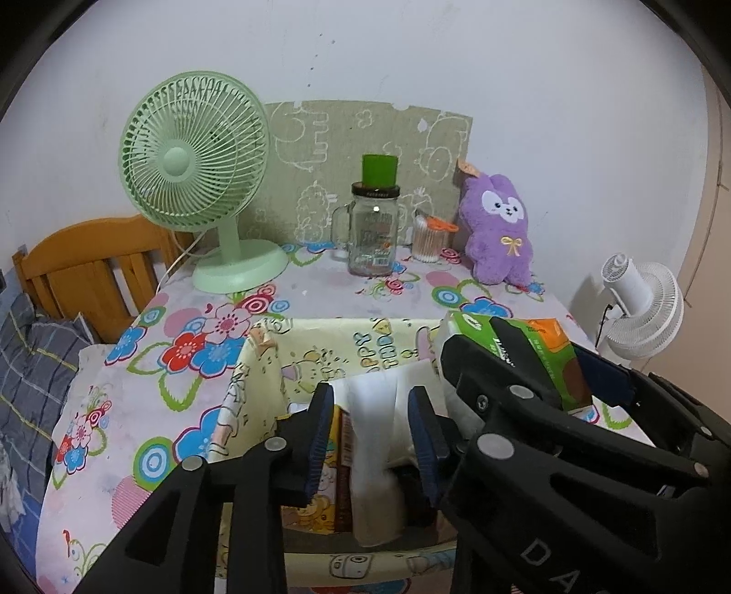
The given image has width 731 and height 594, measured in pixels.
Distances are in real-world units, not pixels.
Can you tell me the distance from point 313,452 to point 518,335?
101 mm

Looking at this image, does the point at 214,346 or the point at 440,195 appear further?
the point at 440,195

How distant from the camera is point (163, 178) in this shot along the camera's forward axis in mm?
233

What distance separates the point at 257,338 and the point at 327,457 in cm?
8.8

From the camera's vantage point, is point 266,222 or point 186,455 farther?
point 266,222

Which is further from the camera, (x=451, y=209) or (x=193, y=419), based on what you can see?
(x=451, y=209)

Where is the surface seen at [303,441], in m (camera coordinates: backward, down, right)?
(-0.076, 0.036, -0.019)

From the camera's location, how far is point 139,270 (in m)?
0.492

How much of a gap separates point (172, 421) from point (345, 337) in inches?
7.67

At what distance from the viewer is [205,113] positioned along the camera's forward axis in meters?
0.202

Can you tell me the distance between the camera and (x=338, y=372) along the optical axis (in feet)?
0.674

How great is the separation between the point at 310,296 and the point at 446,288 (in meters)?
0.207

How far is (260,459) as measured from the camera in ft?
0.214

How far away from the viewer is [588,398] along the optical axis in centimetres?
9.8

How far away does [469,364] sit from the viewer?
9.4cm

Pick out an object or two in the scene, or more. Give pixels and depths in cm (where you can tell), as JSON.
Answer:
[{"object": "white soft pack", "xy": [373, 411], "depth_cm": 16.9}, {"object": "purple plush rabbit", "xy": [500, 228], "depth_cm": 41.9}, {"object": "cream cartoon-print fabric box", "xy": [256, 365], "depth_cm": 16.8}, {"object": "small orange carton", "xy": [343, 457], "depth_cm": 13.6}, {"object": "cotton-swab tub", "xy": [429, 240], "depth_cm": 47.1}, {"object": "bed", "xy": [41, 357]}]

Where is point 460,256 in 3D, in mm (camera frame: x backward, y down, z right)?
(-525, -125, 181)

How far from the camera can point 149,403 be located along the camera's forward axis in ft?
0.718
